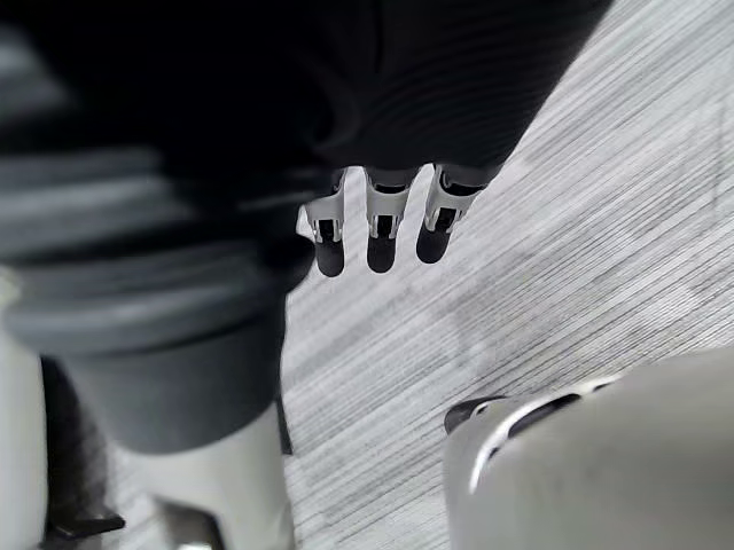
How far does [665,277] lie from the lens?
0.452m

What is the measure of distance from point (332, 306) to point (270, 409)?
0.552 meters

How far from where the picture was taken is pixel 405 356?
1.836 ft

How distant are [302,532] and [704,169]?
2.646 ft

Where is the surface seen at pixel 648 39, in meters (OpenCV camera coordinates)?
(0.433, -0.369, 0.498)

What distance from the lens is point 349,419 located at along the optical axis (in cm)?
58.0

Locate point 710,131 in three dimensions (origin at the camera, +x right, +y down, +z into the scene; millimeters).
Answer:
(478, -213, 453)

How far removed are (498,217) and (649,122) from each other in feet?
0.775

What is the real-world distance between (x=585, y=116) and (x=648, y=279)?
0.256 m

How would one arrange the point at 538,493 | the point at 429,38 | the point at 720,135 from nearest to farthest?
1. the point at 429,38
2. the point at 538,493
3. the point at 720,135

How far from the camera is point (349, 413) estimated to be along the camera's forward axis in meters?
0.582

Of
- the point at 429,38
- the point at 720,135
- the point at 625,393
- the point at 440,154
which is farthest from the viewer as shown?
the point at 720,135

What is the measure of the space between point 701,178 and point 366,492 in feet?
2.146

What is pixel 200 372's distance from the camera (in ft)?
0.198

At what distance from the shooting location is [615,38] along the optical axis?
513 millimetres

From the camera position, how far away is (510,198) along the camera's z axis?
0.537 m

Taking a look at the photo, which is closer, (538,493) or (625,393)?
(538,493)

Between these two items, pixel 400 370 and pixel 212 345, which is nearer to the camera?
pixel 212 345

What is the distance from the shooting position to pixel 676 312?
444mm

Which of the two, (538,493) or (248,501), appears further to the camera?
(538,493)

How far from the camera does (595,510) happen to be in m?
0.092

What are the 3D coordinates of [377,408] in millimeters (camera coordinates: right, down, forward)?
(35, 195, 564)

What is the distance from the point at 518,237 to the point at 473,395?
0.248 m
